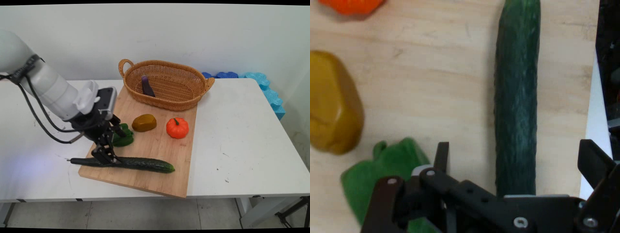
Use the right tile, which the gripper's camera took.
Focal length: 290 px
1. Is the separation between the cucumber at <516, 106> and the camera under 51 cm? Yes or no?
Yes
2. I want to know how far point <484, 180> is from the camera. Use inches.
10.5
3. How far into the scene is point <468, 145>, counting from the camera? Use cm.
27.4
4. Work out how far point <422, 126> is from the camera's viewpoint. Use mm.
279
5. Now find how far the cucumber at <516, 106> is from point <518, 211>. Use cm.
14.9
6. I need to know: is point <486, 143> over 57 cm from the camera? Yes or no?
No
